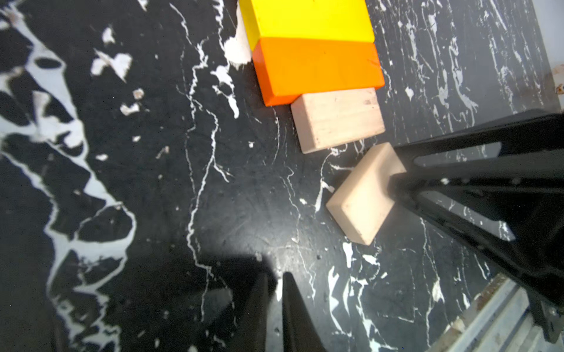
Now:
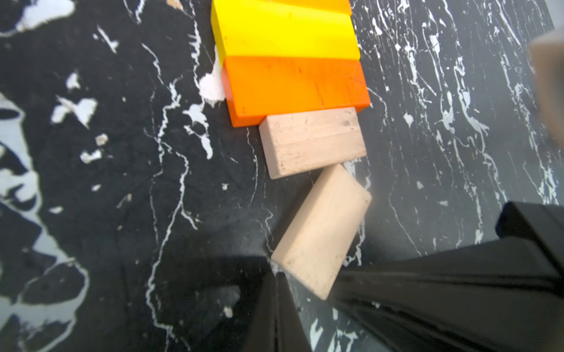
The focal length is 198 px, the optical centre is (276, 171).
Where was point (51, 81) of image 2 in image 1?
[88, 34]
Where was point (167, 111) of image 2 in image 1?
[197, 70]
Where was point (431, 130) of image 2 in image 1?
[428, 104]
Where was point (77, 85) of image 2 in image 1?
[112, 40]
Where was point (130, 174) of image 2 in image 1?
[166, 128]
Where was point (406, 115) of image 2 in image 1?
[407, 89]
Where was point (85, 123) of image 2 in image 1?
[123, 77]
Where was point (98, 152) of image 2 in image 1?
[136, 105]
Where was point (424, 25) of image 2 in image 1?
[423, 4]
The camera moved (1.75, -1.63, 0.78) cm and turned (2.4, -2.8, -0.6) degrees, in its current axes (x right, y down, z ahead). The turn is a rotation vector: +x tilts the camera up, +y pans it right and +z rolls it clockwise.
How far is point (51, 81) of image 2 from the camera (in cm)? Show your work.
Match in image 1: (88, 34)
Lens distortion: small, but non-square pixels can throw off triangulation
Estimated depth ≈ 7.9 cm
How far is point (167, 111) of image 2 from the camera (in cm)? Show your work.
Match in image 1: (197, 70)
Lens distortion: small, but non-square pixels can throw off triangulation
Estimated depth ≈ 9.4 cm
